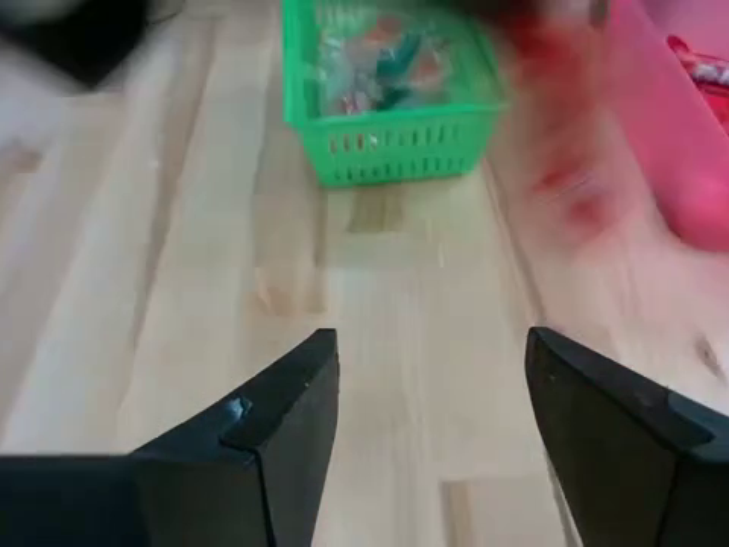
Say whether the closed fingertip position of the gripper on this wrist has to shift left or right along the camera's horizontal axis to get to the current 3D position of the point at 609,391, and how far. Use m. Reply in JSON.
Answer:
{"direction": "right", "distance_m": 0.019}

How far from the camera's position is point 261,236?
269mm

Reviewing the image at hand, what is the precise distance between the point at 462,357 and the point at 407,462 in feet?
0.171

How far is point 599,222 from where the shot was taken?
261 millimetres

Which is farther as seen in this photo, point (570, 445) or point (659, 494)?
point (570, 445)

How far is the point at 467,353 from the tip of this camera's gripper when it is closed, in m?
0.117

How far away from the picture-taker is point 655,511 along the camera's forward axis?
6.2 centimetres

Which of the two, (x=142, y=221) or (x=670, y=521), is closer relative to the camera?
(x=670, y=521)

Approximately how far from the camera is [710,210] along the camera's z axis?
0.224m

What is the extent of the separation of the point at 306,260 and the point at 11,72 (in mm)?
295

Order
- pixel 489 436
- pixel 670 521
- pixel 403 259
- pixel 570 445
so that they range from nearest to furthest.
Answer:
pixel 670 521
pixel 570 445
pixel 489 436
pixel 403 259

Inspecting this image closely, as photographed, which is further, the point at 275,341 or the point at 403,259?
the point at 403,259

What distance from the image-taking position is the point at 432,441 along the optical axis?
199mm

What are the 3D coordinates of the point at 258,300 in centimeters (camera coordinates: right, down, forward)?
(-5.1, 1.3, 24.5)

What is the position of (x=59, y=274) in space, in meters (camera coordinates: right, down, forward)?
(-0.155, 0.000, 0.261)

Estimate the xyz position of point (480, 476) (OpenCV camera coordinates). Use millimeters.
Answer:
(45, 79, 190)

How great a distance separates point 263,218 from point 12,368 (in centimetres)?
13.4

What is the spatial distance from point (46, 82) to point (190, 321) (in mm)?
251

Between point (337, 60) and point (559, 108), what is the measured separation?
0.489 ft

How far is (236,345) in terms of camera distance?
9.09 inches

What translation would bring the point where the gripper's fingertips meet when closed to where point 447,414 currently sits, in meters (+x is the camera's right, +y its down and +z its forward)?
(0.017, 0.041, 0.097)

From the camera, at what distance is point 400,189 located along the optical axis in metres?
0.283

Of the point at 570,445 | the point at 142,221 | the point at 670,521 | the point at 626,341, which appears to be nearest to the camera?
the point at 670,521

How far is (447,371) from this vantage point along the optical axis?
216 millimetres

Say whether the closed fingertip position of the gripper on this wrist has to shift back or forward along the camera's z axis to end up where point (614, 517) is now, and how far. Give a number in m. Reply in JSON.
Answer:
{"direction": "back", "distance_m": 0.036}

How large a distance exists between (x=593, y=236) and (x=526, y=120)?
101 mm

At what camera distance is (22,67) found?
1.250 feet
